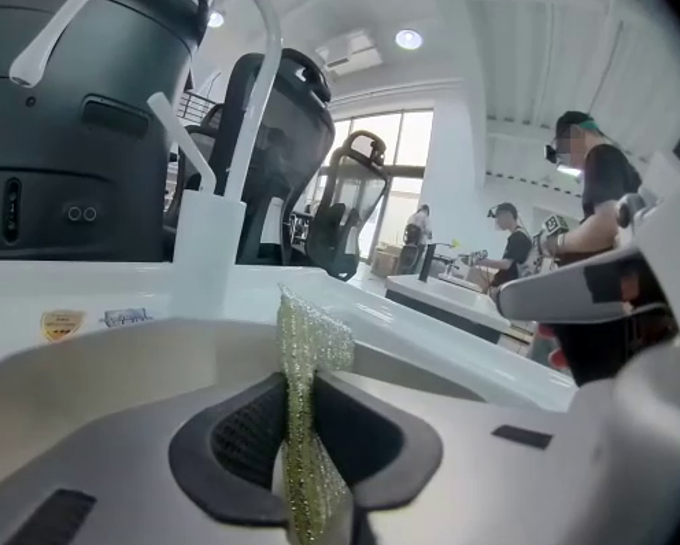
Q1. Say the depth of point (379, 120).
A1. Roughly 496.4 cm.

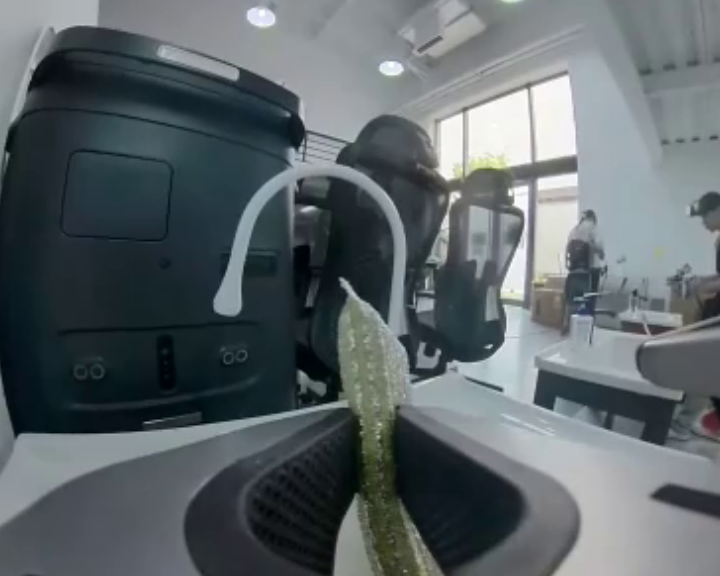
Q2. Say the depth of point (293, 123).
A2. Roughly 51.5 cm.

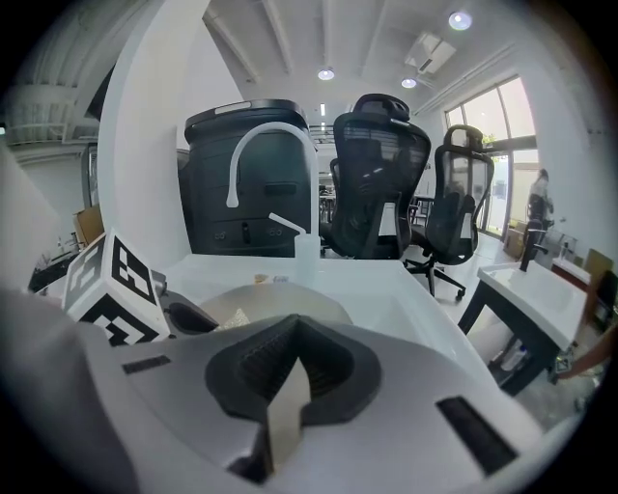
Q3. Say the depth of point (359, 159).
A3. Roughly 54.2 cm.

